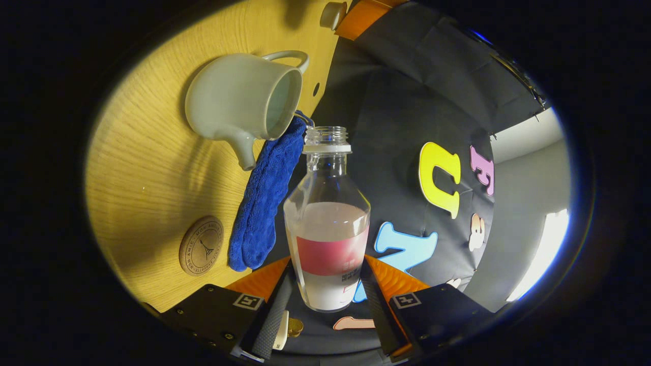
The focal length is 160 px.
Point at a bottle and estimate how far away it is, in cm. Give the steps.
Location: (326, 207)
Endpoints: (285, 219), (368, 219)
Size in pixels = 368 - 285 = 83 px
True size ≈ 5.1 cm
Depth = focal length · true size / size in pixels = 160 · 5.1 / 83 = 9.8 cm
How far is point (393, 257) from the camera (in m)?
0.523
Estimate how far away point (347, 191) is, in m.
0.097
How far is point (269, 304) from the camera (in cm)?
6.5
